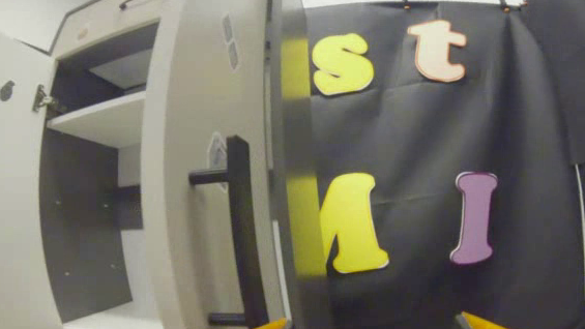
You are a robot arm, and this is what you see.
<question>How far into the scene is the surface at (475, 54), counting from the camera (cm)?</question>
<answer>90.4</answer>
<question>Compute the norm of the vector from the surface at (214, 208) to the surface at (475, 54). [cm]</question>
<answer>102.9</answer>
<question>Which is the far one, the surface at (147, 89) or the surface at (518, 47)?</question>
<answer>surface at (518, 47)</answer>
